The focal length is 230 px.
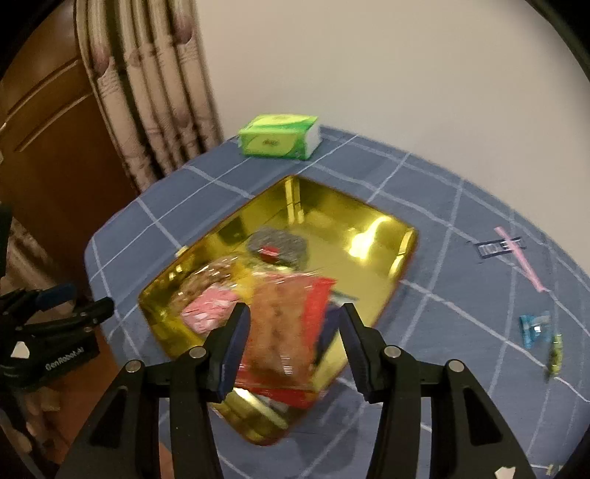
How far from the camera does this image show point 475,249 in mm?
239

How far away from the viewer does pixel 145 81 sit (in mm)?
475

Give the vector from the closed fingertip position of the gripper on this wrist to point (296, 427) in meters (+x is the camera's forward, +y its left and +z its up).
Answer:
(0.013, -0.001, -0.107)

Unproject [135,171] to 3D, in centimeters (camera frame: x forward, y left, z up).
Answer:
(63.4, 56.9, 28.2)

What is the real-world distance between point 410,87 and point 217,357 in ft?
1.598

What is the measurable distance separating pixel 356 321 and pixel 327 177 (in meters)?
0.292

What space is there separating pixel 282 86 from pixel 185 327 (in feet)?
1.963

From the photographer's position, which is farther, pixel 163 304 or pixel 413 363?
pixel 163 304

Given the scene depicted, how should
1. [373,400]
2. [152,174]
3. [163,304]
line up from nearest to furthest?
[373,400]
[163,304]
[152,174]

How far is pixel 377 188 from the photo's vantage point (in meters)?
0.323

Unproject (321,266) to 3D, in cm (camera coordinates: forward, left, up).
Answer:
(24.0, -2.9, -1.8)

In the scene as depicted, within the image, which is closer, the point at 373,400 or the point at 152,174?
the point at 373,400

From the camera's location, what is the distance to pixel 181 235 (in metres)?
0.289

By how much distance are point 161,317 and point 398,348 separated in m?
0.213

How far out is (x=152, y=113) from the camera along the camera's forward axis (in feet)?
1.846

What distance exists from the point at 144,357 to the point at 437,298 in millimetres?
316

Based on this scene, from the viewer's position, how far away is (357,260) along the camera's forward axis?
24.2 cm

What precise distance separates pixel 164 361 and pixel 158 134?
0.773m

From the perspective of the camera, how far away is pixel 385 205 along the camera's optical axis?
0.298 meters

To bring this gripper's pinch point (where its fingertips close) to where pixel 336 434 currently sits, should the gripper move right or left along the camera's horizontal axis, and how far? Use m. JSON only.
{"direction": "right", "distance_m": 0.033}

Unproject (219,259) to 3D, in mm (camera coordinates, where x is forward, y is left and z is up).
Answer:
(213, 72, -9)

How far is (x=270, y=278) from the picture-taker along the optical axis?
0.625 ft

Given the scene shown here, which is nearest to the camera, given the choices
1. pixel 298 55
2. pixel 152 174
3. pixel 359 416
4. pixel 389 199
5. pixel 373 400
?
pixel 373 400

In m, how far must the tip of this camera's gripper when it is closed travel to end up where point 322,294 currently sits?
0.049

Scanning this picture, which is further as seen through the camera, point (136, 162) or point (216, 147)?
point (136, 162)

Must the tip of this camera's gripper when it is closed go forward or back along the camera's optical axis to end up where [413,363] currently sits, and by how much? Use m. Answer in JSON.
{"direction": "back", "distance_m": 0.064}

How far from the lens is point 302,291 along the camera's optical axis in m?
0.173
